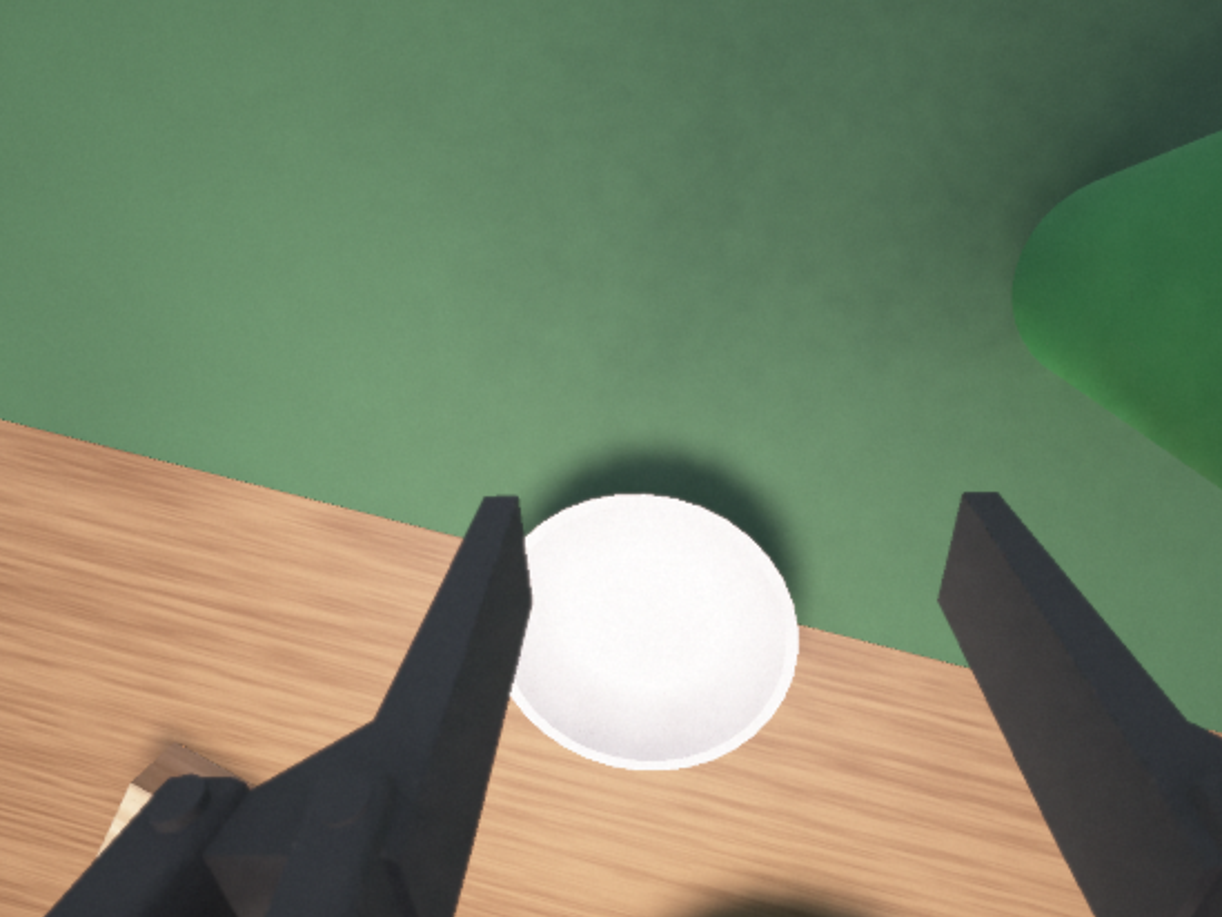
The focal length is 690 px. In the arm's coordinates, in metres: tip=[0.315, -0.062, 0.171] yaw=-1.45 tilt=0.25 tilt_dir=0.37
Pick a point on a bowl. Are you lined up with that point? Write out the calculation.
Bowl: at (653, 633)
Where the gripper would land: (728, 432)
Gap right in the image ≈ -0.021 m
Gap up in the image ≈ -0.058 m
Image right, in the arm's axes = (cos(yaw), sin(yaw)) = (cos(-1.45), sin(-1.45)) = (0.121, -0.993)
Image up, in the arm's axes = (-sin(yaw), cos(yaw)) = (0.993, 0.121)
Move = gap right × image right + gap up × image up = -0.021 × (0.121, -0.993) + (-0.058) × (0.993, 0.121) = (-0.060, 0.014) m
Target = tip + move = (0.315, -0.062) + (-0.060, 0.014) = (0.255, -0.048) m
Distance to move = √((-0.060)² + 0.014²) = 0.062 m
Lined up (within 0.02 m)? 0.062 ≥ 0.02, so no
